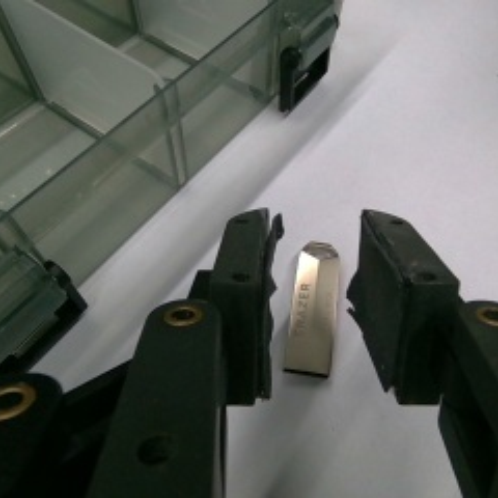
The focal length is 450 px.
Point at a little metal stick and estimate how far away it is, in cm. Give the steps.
Location: (312, 312)
Opposite edges: (305, 375), (322, 243)
Size in the image = sqrt((322 - 305)^2 + (375 - 243)^2) = 133 px
True size: about 3.8 cm
Distance from the camera = focal length * true size / size in the image = 450 * 3.8 / 133 = 12.9 cm
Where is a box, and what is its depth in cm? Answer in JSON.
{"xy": [3, 154], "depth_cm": 14.3}
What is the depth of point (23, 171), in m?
0.141
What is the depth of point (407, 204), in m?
0.148
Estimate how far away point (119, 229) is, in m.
0.124
